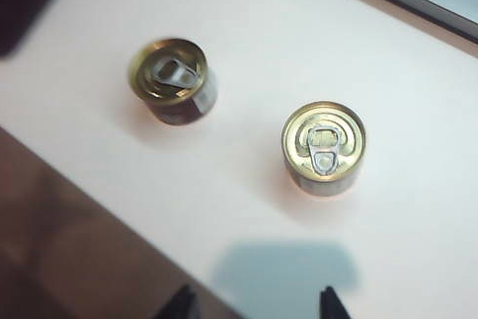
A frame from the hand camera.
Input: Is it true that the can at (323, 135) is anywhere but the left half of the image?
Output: yes
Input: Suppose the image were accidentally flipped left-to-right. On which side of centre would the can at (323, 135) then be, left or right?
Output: left
